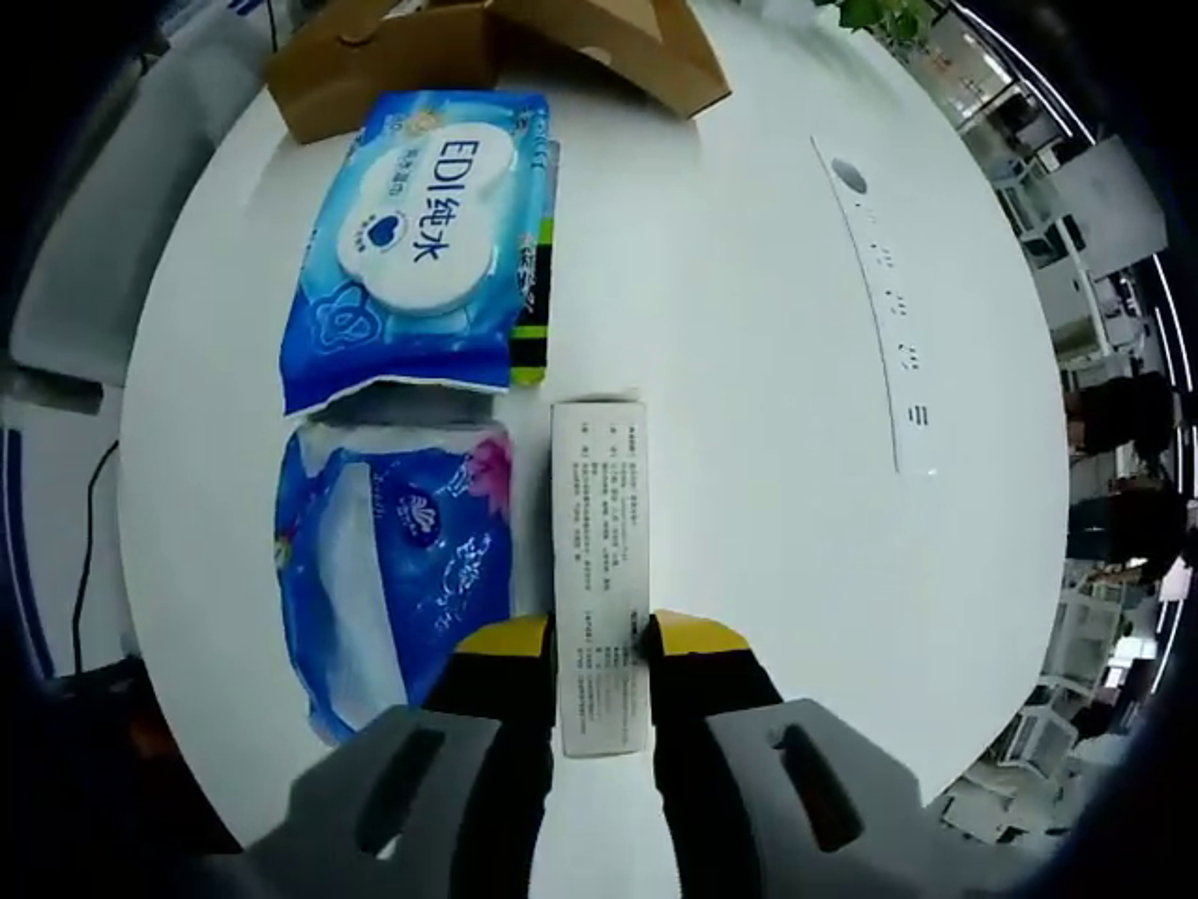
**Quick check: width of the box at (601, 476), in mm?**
28 mm

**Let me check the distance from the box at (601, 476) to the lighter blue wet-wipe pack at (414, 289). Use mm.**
98 mm

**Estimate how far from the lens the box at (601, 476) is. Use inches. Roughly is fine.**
5 in

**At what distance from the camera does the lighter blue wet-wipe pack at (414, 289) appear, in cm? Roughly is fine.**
13 cm

